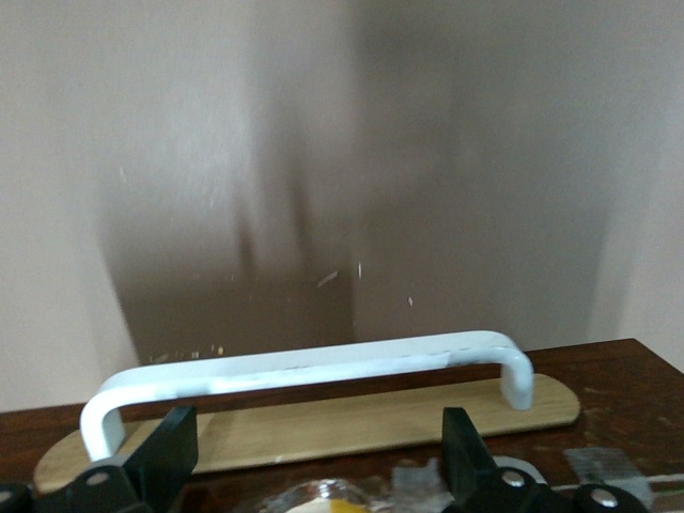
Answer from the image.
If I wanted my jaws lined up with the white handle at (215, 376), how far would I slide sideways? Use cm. Left by 4.0 cm
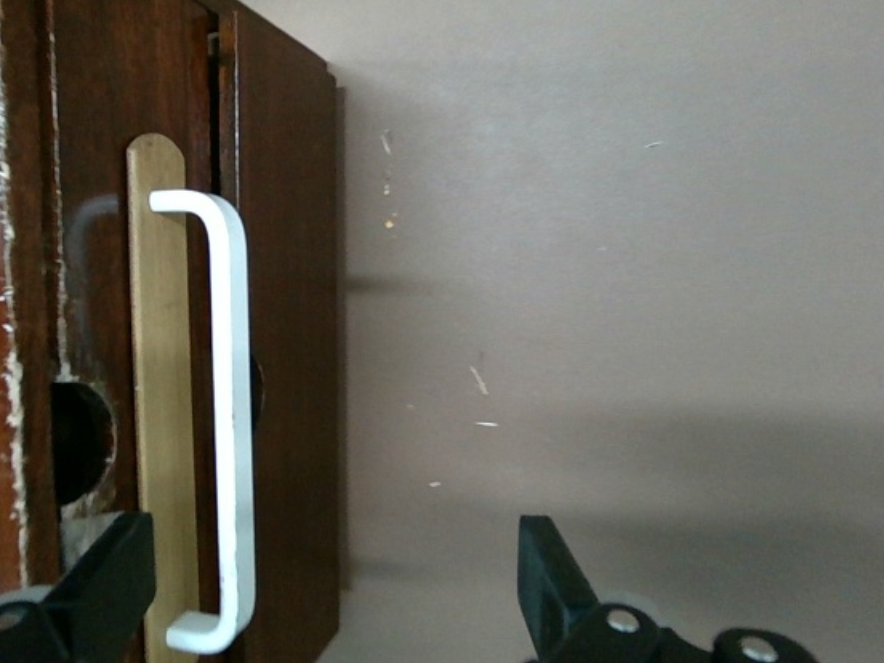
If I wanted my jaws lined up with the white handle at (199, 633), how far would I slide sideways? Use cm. Left by 5.2 cm
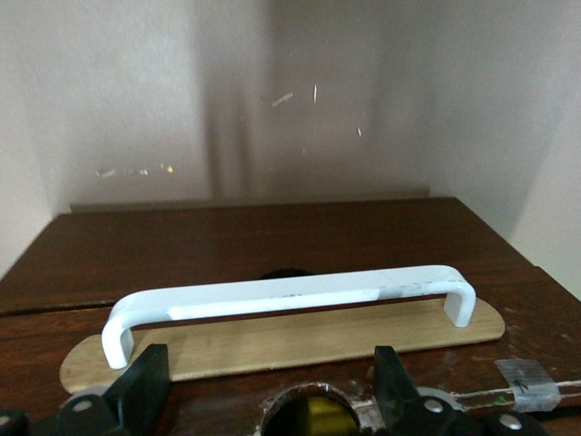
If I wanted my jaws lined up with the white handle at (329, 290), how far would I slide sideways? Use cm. Right by 2.6 cm
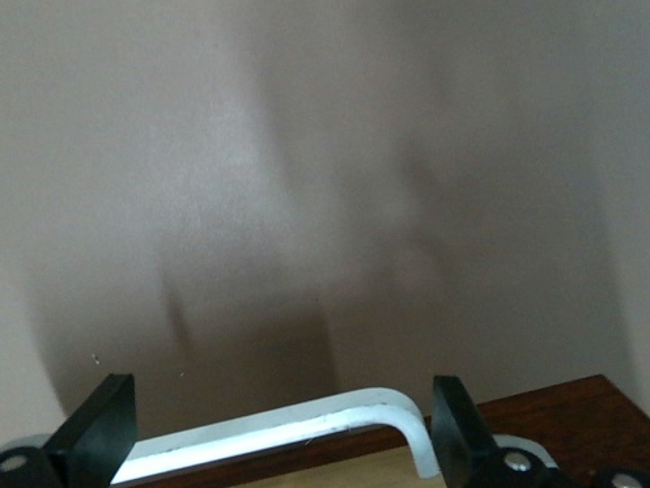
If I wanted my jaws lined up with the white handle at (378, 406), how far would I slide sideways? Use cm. Right by 3.1 cm
